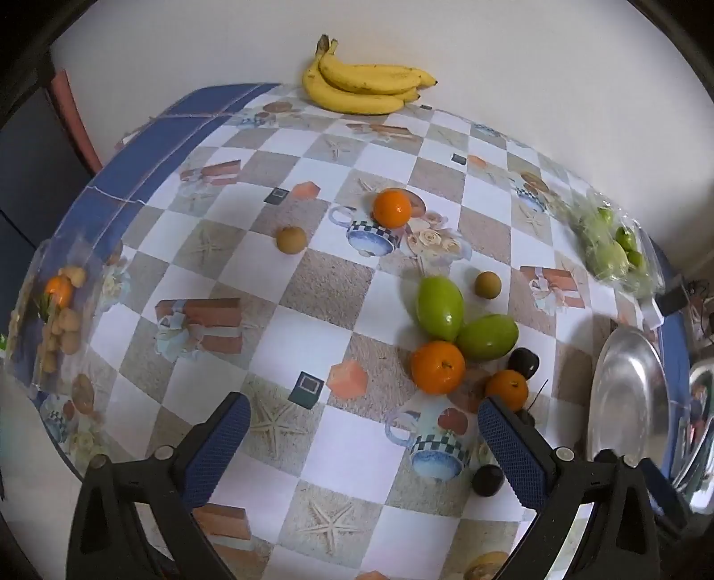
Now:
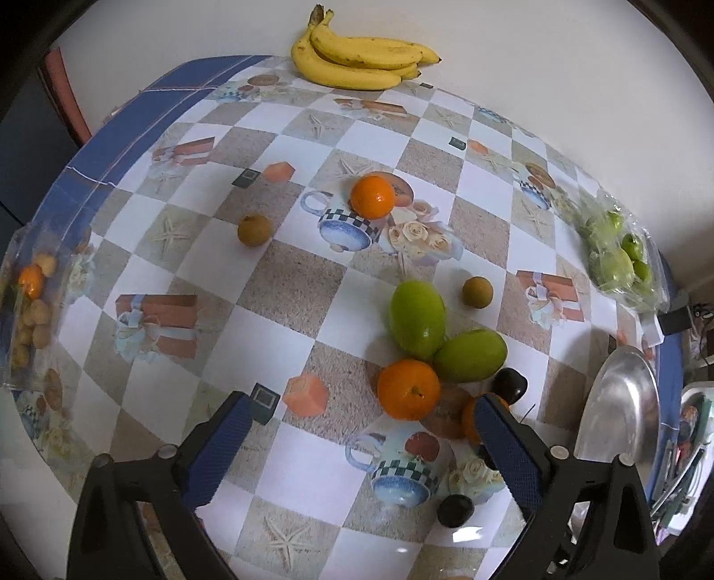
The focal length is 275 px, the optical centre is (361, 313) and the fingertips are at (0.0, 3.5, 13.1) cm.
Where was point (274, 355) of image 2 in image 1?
[316, 346]
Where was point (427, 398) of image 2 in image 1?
[455, 371]
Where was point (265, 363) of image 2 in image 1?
[308, 354]
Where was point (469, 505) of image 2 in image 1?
[501, 473]
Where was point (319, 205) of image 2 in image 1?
[345, 218]
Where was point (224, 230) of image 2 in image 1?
[262, 241]
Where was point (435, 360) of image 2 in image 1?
[458, 342]
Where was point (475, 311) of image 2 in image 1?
[487, 302]
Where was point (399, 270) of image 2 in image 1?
[419, 270]
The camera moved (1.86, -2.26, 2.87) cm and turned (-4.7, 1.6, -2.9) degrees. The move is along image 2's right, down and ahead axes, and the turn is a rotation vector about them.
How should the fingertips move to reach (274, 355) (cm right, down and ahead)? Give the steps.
In image 1: (316, 346)
Lens distortion: small
Corrected for the turn = (316, 346) rotated by (4.7, -1.6, 2.9) degrees = (307, 321)
Disparity in y = 321 - 355 = -34 px
Pixels from centre = 321 - 313 = 8 px
Depth = (focal length * move down - pixels from centre * move ahead) / disparity = (275 * (-2.26) - 8 * 2.87) / (-34) = (-621.5 - 22.96) / (-34) = -644.46 / (-34) = 19.0 cm
Right of the camera ≈ -6.3 cm
Down from the camera ≈ 3.0 cm
Offset = (right, down, depth) - fingertips = (-6.3, 3.0, 19.0) - (0.0, 3.5, 13.1) = (-6.3, -0.5, 5.9) cm
Would the fingertips close on that exact spot? no
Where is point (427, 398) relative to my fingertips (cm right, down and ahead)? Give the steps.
In image 1: (455, 371)
Lens distortion: small
Corrected for the turn = (455, 371) rotated by (4.7, -1.6, 2.9) degrees = (443, 352)
Disparity in y = 352 - 398 = -46 px
Pixels from centre = 352 - 313 = 39 px
Depth = (focal length * move down - pixels from centre * move ahead) / disparity = (275 * (-2.26) - 39 * 2.87) / (-46) = (-621.5 - 111.93) / (-46) = -733.43 / (-46) = 15.9 cm
Right of the camera ≈ 4.0 cm
Down from the camera ≈ 5.2 cm
Offset = (right, down, depth) - fingertips = (4.0, 5.2, 15.9) - (0.0, 3.5, 13.1) = (4.0, 1.7, 2.8) cm
Would the fingertips close on that exact spot? no
